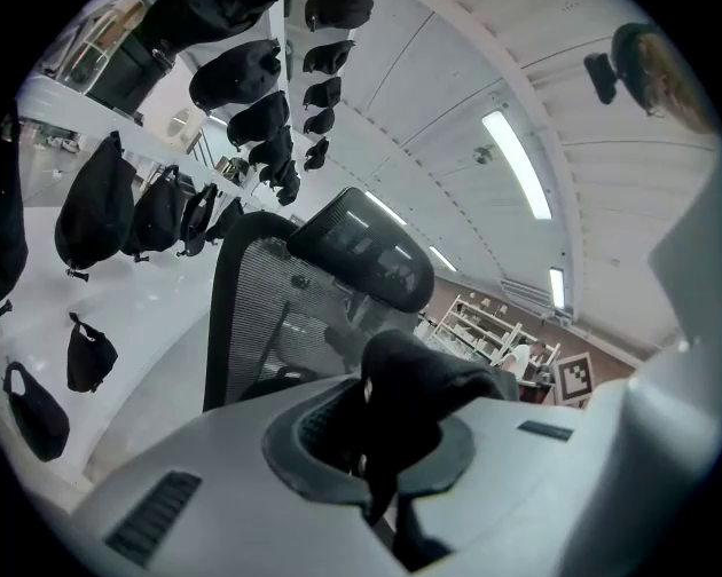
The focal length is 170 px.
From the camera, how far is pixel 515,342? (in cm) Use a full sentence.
The z-distance from the camera to pixel 515,342 is 297.9 cm.
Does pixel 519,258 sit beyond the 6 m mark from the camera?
no
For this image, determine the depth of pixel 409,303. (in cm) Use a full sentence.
The estimated depth of pixel 409,303 from the camera is 44.0 cm.
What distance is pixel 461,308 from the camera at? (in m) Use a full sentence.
Pixel 461,308 appears at a camera distance of 4.707 m.
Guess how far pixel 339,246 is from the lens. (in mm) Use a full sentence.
Pixel 339,246 is at a depth of 306 mm.
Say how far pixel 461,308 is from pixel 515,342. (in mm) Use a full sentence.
Pixel 461,308 and pixel 515,342 sit about 1881 mm from each other.
